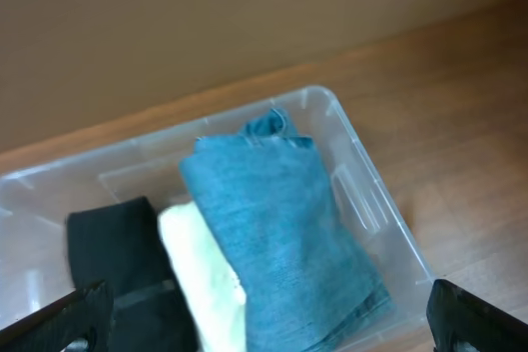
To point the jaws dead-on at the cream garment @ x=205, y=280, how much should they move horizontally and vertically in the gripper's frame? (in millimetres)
Left: 76 mm, down: 182 mm.
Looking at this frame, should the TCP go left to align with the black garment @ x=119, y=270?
Yes.
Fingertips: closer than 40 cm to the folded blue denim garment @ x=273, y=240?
Yes.
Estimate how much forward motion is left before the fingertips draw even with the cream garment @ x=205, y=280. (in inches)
7.9 in.
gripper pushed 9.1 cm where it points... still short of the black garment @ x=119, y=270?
Yes.
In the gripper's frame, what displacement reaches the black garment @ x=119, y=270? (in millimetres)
Left: 172 mm, down: 174 mm, forward: 206 mm.
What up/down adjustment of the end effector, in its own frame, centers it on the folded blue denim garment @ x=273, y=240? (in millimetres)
Down: 97 mm.
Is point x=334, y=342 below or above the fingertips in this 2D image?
Below.
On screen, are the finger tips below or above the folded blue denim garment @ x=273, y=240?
Below.
